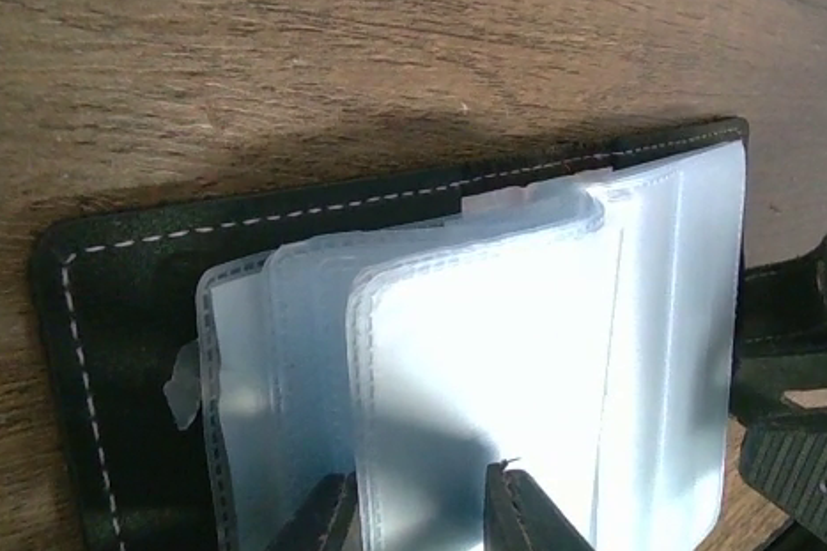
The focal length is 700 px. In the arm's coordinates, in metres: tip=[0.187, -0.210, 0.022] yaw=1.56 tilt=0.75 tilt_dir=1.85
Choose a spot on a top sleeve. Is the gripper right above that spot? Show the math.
Top sleeve: at (487, 342)
Going straight down, the gripper lands at: (427, 512)
Error right in the image ≈ 0.008 m
Error up in the image ≈ 0.024 m
Image right, in the arm's axes = (cos(yaw), sin(yaw)) = (cos(1.56), sin(1.56)) = (0.011, 1.000)
Image up, in the arm's axes = (-sin(yaw), cos(yaw)) = (-1.000, 0.011)
Move = error right × image right + error up × image up = 0.008 × (0.011, 1.000) + 0.024 × (-1.000, 0.011) = (-0.024, 0.008) m
New position = tip + move = (0.187, -0.210) + (-0.024, 0.008) = (0.163, -0.202) m
Distance to move = √((-0.024)² + 0.008²) = 0.025 m
Lined up (within 0.02 m)? 0.025 ≥ 0.02, so no
